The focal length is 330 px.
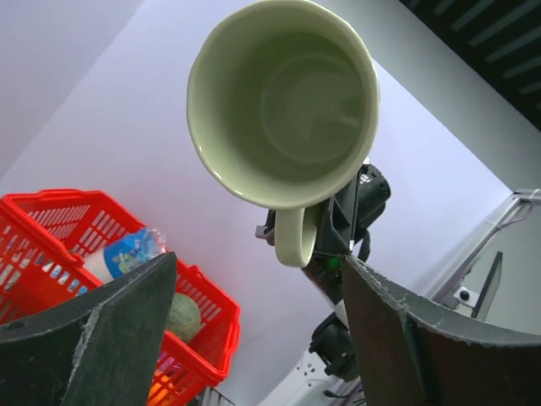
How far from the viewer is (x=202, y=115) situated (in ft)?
0.551

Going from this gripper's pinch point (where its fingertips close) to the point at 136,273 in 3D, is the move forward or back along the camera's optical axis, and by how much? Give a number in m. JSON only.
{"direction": "back", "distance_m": 0.035}

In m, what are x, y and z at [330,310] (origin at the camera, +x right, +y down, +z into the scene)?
(0.142, 0.276, 0.865)

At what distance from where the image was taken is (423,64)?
2131 mm

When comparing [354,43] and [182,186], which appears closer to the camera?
[354,43]

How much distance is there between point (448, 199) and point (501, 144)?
1790mm

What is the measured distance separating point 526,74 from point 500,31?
0.338m

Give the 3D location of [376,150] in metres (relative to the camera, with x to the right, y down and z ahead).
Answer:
(0.252, -0.139, 0.824)

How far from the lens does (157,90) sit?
2.684ft

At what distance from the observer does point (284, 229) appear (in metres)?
0.174

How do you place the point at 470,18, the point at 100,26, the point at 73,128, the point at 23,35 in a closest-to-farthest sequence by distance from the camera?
the point at 23,35
the point at 100,26
the point at 73,128
the point at 470,18

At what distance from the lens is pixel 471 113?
217.8 centimetres

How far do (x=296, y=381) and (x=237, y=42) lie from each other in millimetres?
689

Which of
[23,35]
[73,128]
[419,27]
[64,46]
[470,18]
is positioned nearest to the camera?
[23,35]

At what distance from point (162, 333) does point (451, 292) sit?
0.890m

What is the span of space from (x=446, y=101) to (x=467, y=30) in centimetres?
41.9

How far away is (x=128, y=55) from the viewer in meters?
0.809

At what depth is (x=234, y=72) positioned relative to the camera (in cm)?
18.4

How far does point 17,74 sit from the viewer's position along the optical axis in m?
0.659

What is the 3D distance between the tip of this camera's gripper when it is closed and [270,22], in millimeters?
115

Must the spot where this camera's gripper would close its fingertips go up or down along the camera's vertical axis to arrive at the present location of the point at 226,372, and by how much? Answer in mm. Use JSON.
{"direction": "down", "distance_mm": 244}

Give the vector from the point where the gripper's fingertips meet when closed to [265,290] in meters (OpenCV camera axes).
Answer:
(-0.018, 0.196, 0.707)

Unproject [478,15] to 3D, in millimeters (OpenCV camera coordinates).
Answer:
(1161, -1091, 1871)

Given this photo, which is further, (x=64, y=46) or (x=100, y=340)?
(x=64, y=46)

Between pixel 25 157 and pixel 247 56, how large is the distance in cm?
88.9

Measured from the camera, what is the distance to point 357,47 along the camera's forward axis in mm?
136

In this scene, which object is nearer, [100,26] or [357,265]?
[357,265]
